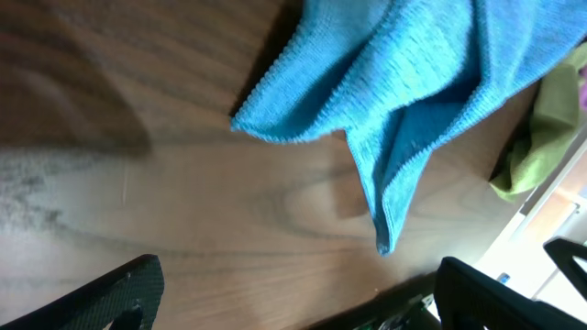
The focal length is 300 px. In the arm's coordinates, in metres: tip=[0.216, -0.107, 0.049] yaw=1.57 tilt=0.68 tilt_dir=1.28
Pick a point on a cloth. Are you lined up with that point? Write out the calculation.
Cloth: at (396, 70)
Where the gripper would land if lowered vertically: (208, 173)
Error right in the image ~ 0.086 m
Error up in the image ~ 0.038 m
Image right, in the arm's axes = (cos(yaw), sin(yaw)) = (cos(1.57), sin(1.57)) = (0.001, 1.000)
Image up, in the arm's axes = (-sin(yaw), cos(yaw)) = (-1.000, 0.001)
Move = error right * image right + error up * image up = 0.086 * (0.001, 1.000) + 0.038 * (-1.000, 0.001) = (-0.038, 0.086) m
Target = tip + move = (0.216, -0.107) + (-0.038, 0.086) = (0.178, -0.021) m
Length of the move = sqrt((-0.038)**2 + 0.086**2) = 0.094 m
Lined up (within 0.02 m)? 0.094 >= 0.02, so no
